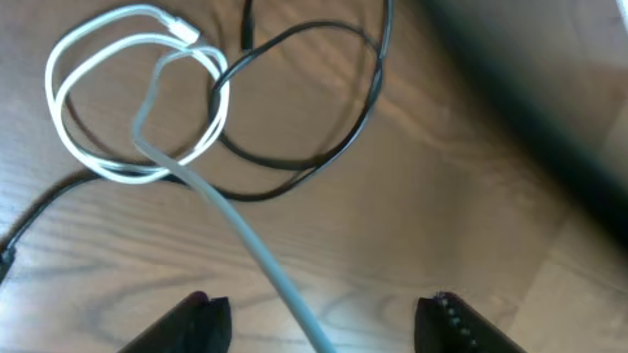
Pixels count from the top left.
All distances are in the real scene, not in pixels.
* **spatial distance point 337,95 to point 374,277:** 0.24 meters
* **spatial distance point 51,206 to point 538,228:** 0.76 meters
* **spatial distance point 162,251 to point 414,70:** 0.28 meters
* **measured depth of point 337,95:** 0.36 meters
